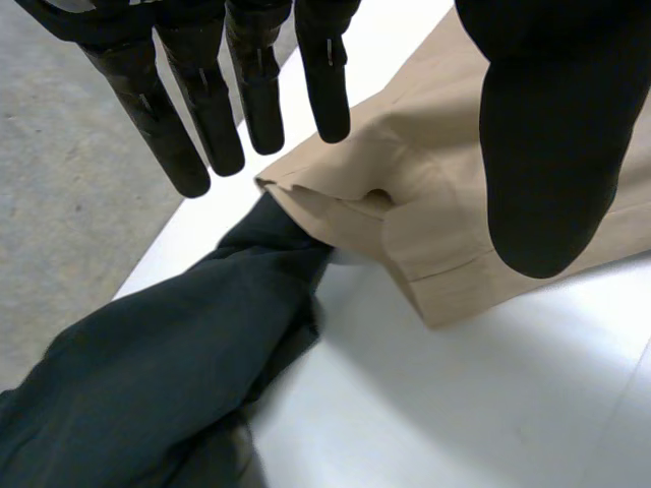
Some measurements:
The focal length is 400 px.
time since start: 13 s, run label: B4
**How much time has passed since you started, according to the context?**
13 seconds have passed since the start.

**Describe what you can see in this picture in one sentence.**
A black robotic hand with spread fingers is over a white table with a piece of tan fabric and a dark piece of fabric, with a grey floor visible beyond the table's edge.

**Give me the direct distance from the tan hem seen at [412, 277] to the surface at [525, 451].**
Around 3.7 inches.

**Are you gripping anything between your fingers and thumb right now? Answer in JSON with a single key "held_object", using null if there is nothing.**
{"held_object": null}

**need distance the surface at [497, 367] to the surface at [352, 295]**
That's roughly 3.9 inches.

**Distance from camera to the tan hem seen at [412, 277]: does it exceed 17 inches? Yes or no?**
no

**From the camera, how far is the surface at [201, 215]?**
Close to 19.6 inches.

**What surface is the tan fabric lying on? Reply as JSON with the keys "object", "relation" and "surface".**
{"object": "tan fabric", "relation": "on", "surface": "white tabletop"}

